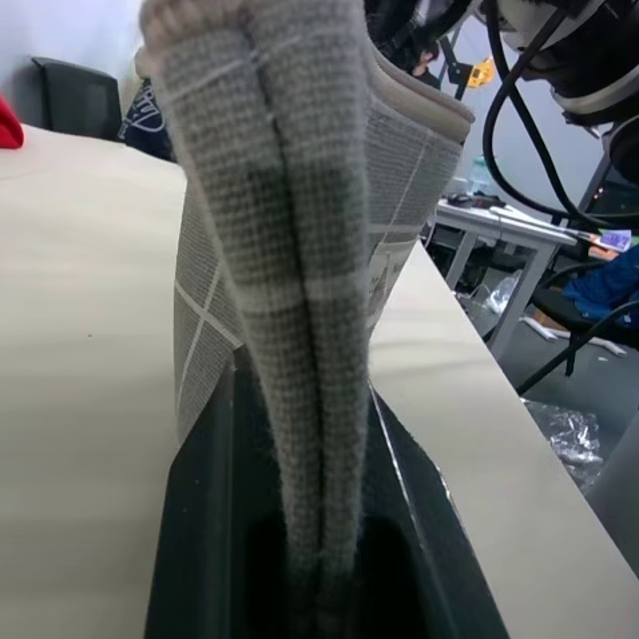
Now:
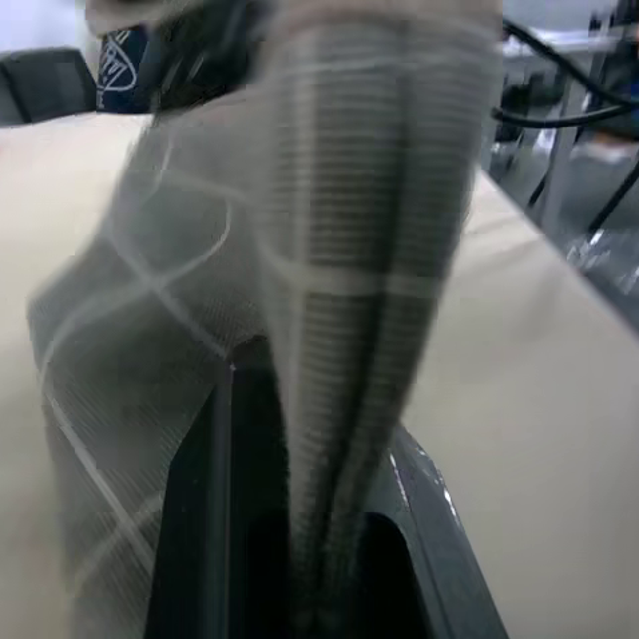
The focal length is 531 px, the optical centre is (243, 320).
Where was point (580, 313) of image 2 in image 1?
[526, 462]
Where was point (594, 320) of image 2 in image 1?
[536, 471]
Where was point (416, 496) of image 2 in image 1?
on the gripper
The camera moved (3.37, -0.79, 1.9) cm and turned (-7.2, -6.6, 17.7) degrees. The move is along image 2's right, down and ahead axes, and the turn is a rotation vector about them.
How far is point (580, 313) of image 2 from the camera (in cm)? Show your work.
Same point in image 1: (526, 462)
Lens distortion: small
Corrected for the turn = (526, 462) rotated by (7.2, 6.6, -17.7) degrees = (626, 294)
Shift in x = 626 - 580 = 46 px
Pixels from centre = 626 - 243 = 383 px
Depth = (focal length × move right - pixels from centre × move ahead) / shift = (531 × 3.37 - 383 × 1.9) / 46 = (1789.47 - 727.7) / 46 = 1061.77 / 46 = 23.1 cm
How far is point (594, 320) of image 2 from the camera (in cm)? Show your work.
Same point in image 1: (536, 471)
Lens distortion: small
Corrected for the turn = (536, 471) rotated by (7.2, 6.6, -17.7) degrees = (639, 300)
Shift in x = 639 - 594 = 45 px
Pixels from centre = 639 - 243 = 396 px
Depth = (focal length × move right - pixels from centre × move ahead) / shift = (531 × 3.37 - 396 × 1.9) / 45 = (1789.47 - 752.4) / 45 = 1037.07 / 45 = 23.0 cm
